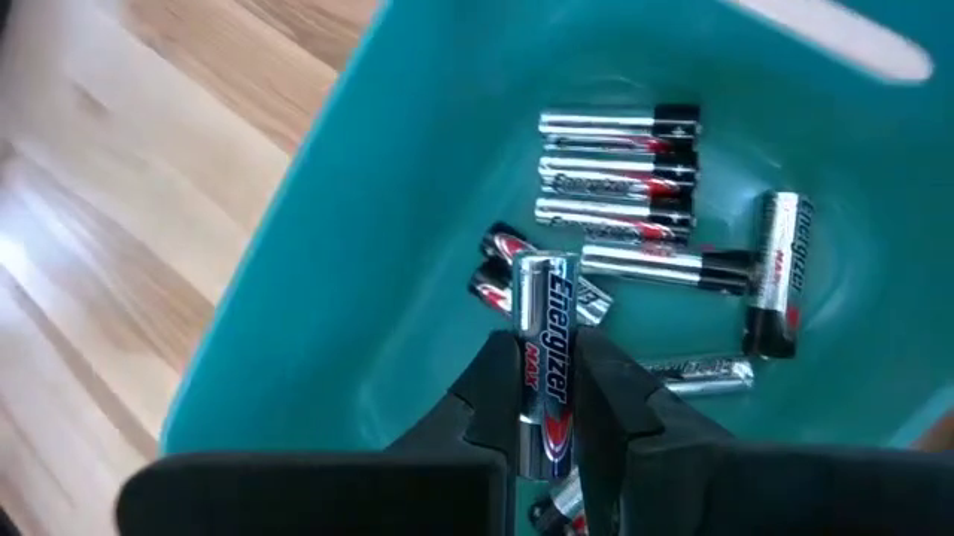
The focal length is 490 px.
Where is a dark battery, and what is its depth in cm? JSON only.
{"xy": [658, 221], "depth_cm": 15.4}
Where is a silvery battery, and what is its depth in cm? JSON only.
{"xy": [696, 377], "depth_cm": 15.2}
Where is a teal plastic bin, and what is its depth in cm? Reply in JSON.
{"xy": [349, 329], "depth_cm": 17.7}
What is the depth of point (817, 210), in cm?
14.3
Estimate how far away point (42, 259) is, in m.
0.314
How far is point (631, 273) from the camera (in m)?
0.160
